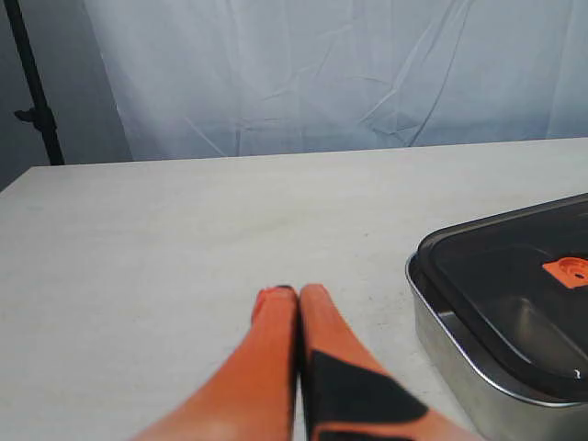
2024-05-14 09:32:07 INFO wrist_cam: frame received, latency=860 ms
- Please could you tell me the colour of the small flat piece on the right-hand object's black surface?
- The small flat piece is orange.
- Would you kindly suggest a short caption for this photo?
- Gripper over a pale table beside a metallic container
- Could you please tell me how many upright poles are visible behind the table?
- There is one upright pole visible.
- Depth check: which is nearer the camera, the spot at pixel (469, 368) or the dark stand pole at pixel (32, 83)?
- Comparing the spot at pixel (469, 368) with the dark stand pole at pixel (32, 83), the nearer to the camera is the spot at pixel (469, 368).
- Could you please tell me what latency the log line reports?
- 860 ms
